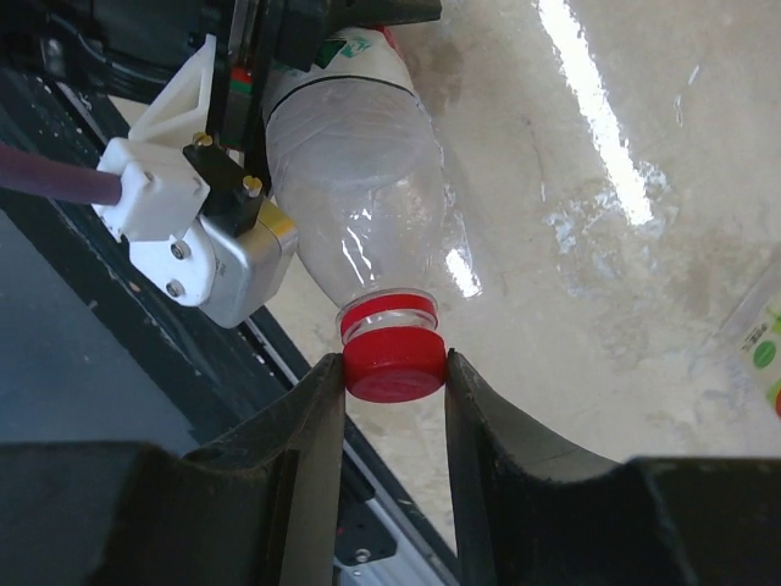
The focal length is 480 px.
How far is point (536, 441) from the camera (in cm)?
7.8
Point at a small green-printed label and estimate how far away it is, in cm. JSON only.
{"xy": [763, 348], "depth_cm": 27.2}
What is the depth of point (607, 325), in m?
0.337
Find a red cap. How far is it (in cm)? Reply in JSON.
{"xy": [394, 365], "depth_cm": 13.3}
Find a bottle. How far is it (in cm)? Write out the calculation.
Position in the image: (350, 145)
Edge pixels: (299, 245), (444, 190)
Size in the image = √((444 − 299)² + (245 − 190)²) = 155 px
True size ≈ 5.3 cm
Distance = focal length × true size / size in the image = 480 × 5.3 / 155 = 16.4 cm
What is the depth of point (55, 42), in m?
0.152
